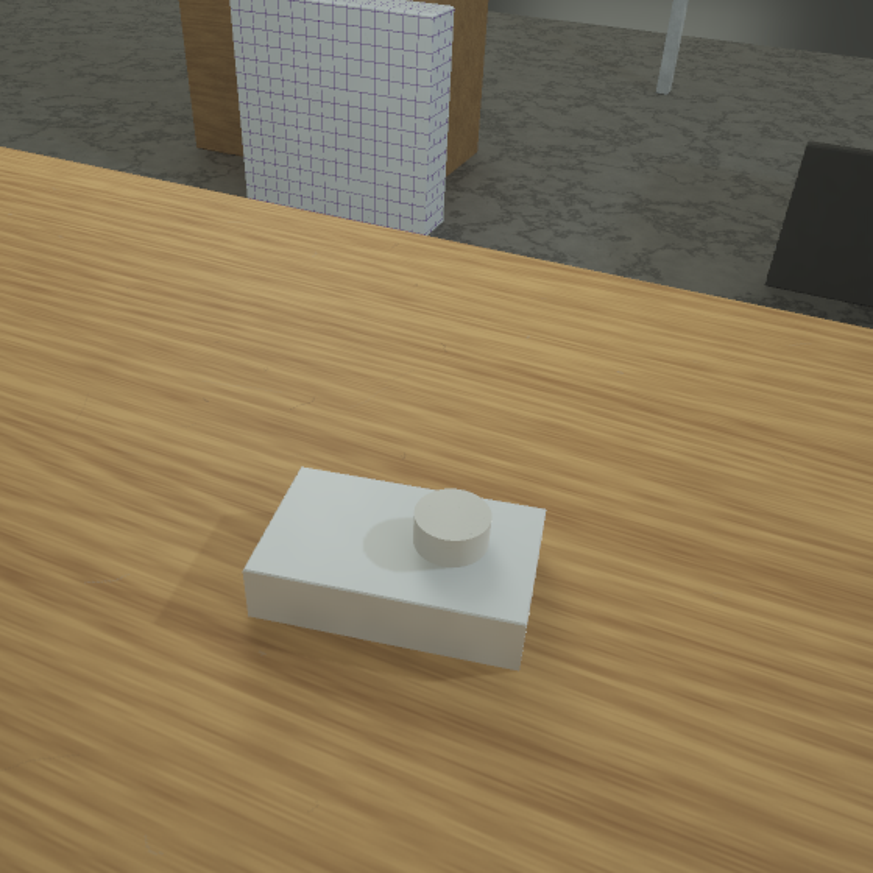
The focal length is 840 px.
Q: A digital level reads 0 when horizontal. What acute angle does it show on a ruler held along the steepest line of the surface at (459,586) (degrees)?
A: 0°
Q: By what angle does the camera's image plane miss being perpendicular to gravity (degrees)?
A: 54°
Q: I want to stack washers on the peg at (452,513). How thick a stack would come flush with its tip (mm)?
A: 11 mm
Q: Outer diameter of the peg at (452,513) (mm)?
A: 23 mm
